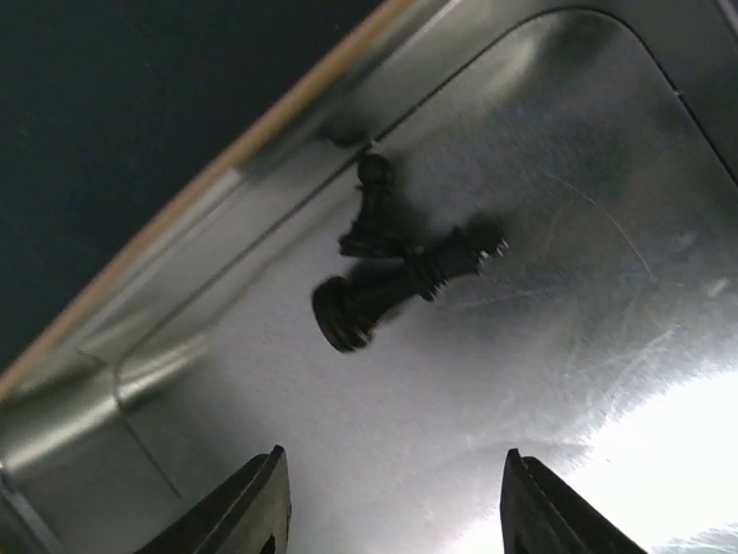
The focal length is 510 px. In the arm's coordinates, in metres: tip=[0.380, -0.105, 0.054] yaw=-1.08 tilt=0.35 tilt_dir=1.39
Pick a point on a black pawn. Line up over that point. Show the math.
Black pawn: pixel (370, 239)
Spot straight below the gripper: (443, 394)
Offset right in the image ~ -0.018 m
Offset up in the image ~ 0.043 m
Image right, in the arm's axes = (cos(yaw), sin(yaw)) = (cos(-1.08), sin(-1.08)) = (0.471, -0.882)
Image up, in the arm's axes = (-sin(yaw), cos(yaw)) = (0.882, 0.471)
Move = offset right * image right + offset up * image up = -0.018 * (0.471, -0.882) + 0.043 * (0.882, 0.471) = (0.029, 0.036) m
Target = tip + move = (0.380, -0.105) + (0.029, 0.036) = (0.409, -0.069) m
Length of the move = sqrt(0.029**2 + 0.036**2) = 0.046 m
Lined up before moving (within 0.02 m)? 0.046 >= 0.02, so no
